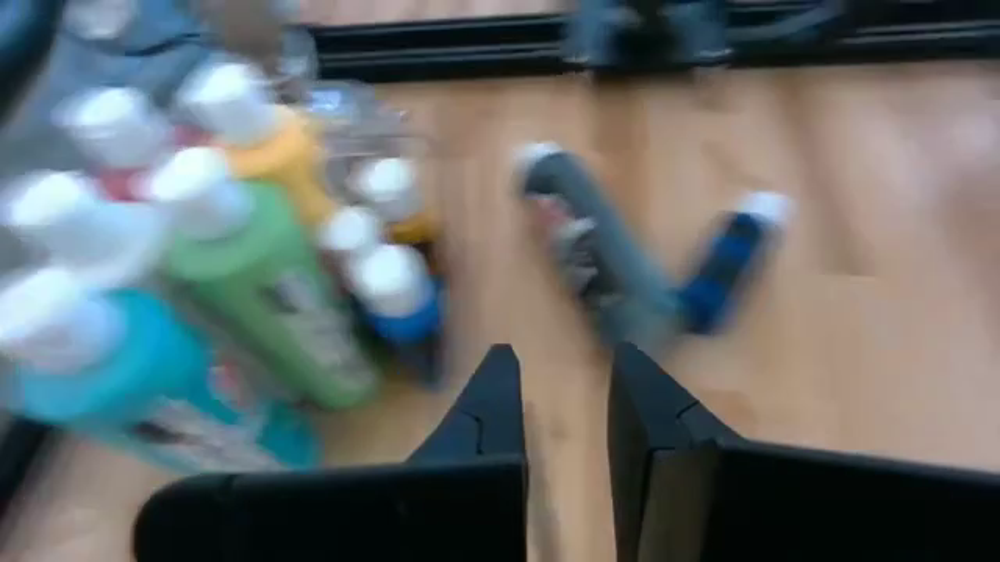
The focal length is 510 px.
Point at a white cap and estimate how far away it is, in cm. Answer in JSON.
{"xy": [60, 322], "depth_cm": 14.7}
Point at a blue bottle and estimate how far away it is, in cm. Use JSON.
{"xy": [116, 380], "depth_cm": 15.8}
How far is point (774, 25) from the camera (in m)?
0.414
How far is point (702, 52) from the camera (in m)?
0.409
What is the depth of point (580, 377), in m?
0.288
